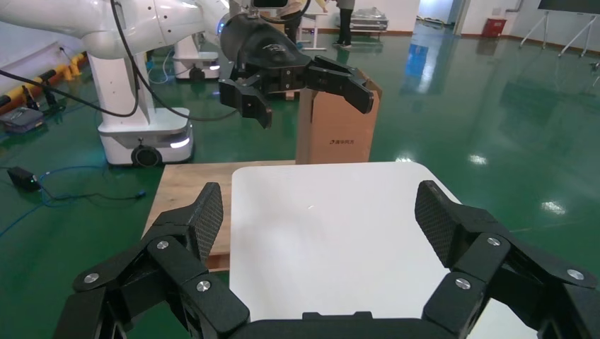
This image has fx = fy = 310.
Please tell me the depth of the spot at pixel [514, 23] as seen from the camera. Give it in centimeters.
611.6 centimeters
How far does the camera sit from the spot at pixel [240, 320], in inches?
2.8 inches
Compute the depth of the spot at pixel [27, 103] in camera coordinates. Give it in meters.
2.994 meters
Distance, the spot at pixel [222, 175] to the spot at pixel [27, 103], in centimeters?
254.5 centimeters
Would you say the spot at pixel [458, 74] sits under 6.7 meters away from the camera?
Yep
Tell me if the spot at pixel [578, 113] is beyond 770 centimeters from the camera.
Nope
